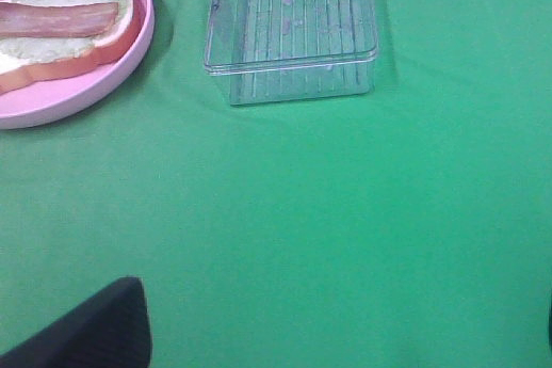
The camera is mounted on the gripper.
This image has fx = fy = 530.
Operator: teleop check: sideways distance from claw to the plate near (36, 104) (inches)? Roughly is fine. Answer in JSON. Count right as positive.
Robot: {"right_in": -10}
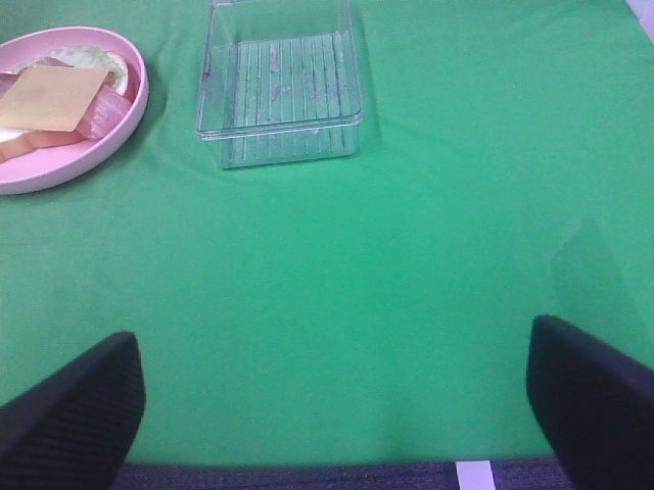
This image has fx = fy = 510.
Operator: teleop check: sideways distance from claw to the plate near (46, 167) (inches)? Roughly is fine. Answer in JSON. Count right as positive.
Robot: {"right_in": -9}
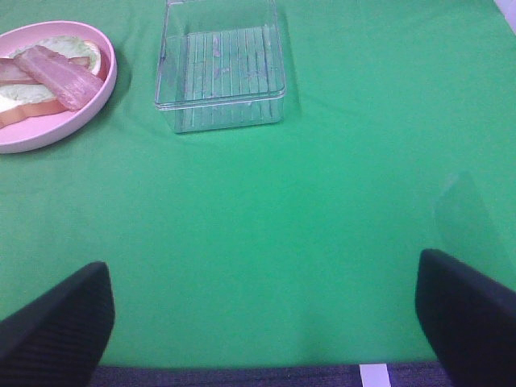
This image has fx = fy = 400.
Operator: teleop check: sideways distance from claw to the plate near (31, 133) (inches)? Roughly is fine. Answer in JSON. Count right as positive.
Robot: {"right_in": -10}
